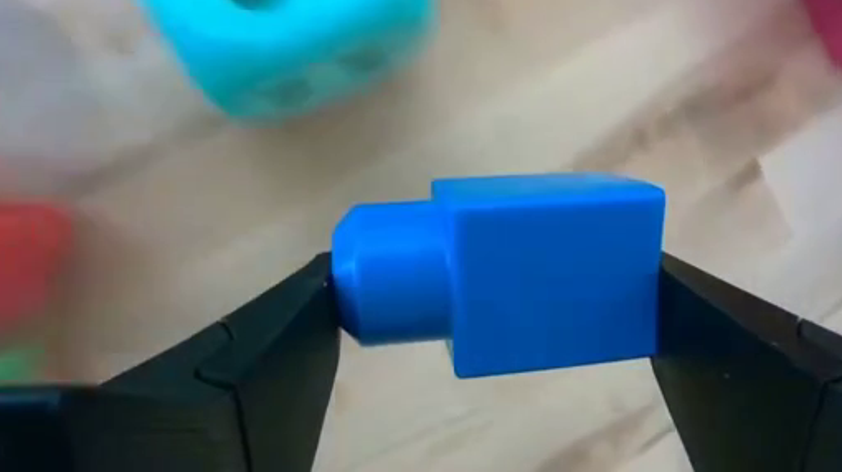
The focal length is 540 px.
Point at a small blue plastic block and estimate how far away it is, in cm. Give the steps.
Pixel: (504, 266)
Endpoints: (335, 285), (658, 266)
Size in the image = √((658 − 335)² + (285 − 266)²) = 324 px
Physical size ≈ 5.7 cm
Distance from the camera = focal length × physical size / size in the image = 540 × 5.7 / 324 = 9.5 cm
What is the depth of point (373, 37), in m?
0.169
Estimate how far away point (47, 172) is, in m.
0.206
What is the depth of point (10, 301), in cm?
17.2
